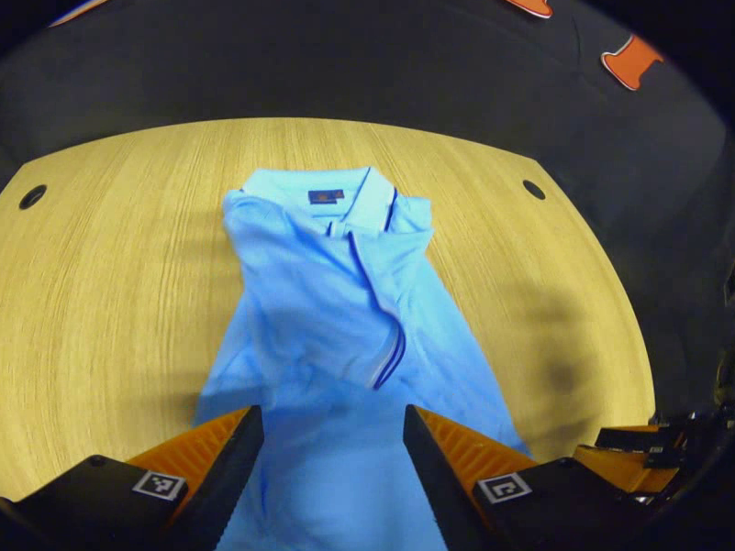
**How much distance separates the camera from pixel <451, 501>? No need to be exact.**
66 mm

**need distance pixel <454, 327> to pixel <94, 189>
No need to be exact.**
461 mm

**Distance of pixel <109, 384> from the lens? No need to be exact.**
142 mm

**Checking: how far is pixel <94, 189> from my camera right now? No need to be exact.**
239 mm

